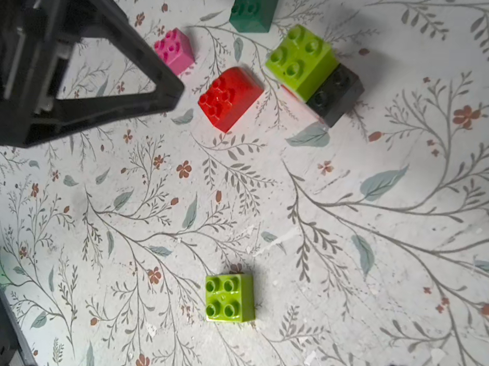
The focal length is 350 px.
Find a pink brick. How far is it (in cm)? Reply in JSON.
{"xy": [172, 48], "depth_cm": 34.6}
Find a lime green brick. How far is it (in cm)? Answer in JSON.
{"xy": [303, 63], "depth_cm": 21.4}
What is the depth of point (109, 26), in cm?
15.1
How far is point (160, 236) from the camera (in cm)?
33.1
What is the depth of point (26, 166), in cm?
49.2
